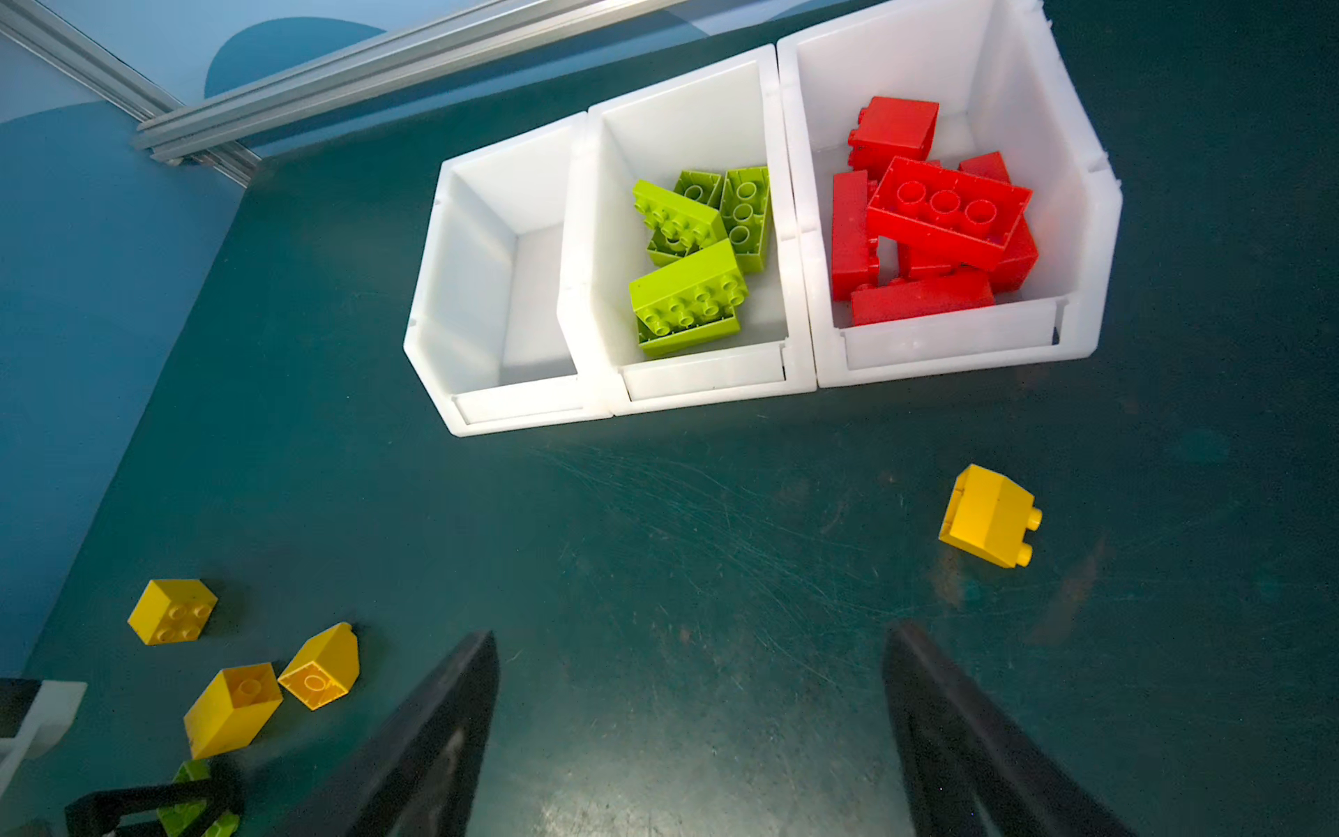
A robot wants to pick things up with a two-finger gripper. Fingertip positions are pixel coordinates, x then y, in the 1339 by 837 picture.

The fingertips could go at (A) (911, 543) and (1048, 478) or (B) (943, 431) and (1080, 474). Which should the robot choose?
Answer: A

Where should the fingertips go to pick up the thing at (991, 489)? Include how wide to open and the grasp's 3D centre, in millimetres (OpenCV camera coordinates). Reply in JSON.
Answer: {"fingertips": [[922, 497], [1061, 550]], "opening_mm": 58, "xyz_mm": [153, 53, 224]}

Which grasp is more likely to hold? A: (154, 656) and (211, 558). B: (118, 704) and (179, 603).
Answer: A

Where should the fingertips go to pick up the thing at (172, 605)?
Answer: [[160, 652], [213, 571]]

